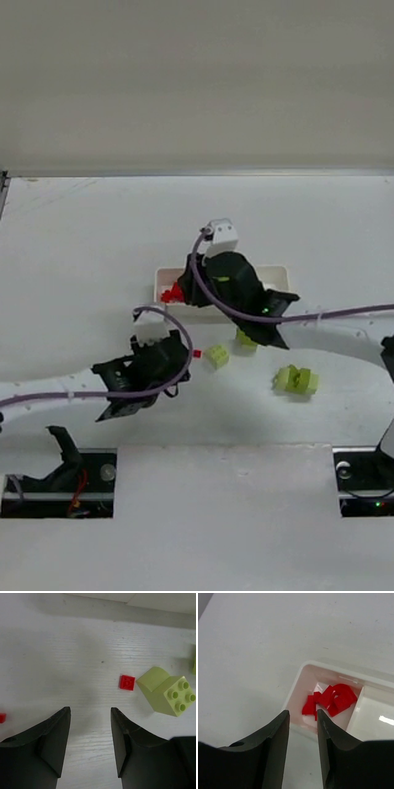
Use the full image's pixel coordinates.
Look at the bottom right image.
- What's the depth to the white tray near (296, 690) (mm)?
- Roughly 234 mm.
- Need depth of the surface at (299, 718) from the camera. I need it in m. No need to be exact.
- The camera is 0.26 m from the surface at (299, 718).
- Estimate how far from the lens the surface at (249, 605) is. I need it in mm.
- It's about 406 mm away.
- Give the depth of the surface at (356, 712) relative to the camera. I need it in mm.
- Close to 226 mm.
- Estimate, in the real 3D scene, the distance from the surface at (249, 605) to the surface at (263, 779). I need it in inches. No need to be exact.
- I get 17 in.
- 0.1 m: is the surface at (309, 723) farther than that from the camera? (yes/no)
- Yes.
